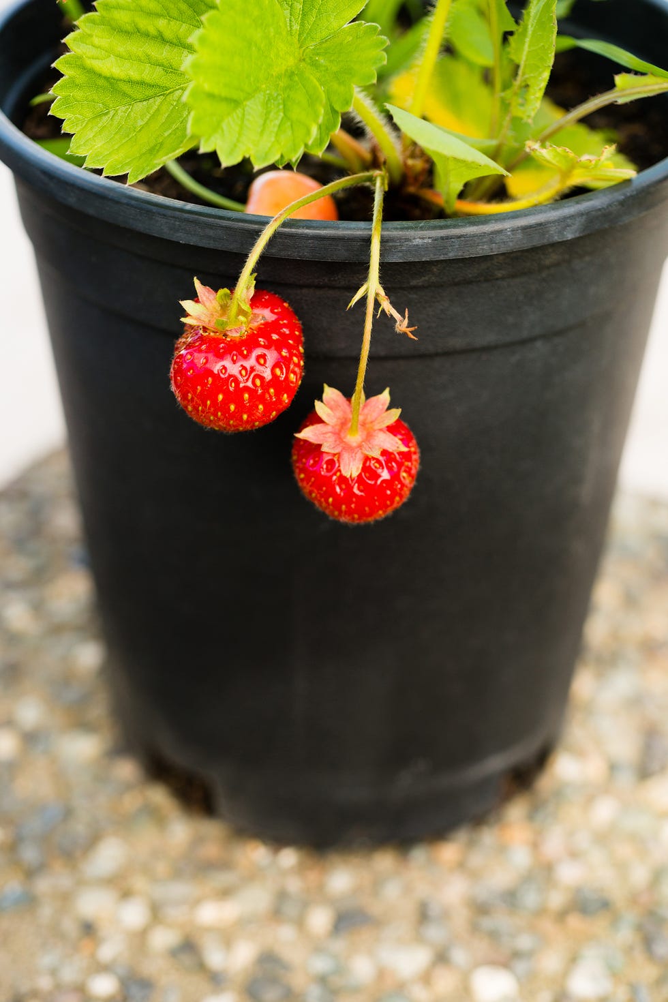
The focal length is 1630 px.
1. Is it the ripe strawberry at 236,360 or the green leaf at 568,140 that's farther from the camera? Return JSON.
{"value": "green leaf"}
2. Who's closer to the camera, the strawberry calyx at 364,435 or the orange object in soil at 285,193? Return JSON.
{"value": "strawberry calyx"}
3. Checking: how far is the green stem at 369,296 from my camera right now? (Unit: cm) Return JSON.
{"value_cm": 34.1}
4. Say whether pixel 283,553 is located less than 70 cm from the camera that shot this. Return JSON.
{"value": true}
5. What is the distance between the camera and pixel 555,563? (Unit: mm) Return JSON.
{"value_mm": 474}
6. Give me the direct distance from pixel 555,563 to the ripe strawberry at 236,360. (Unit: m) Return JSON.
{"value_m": 0.164}
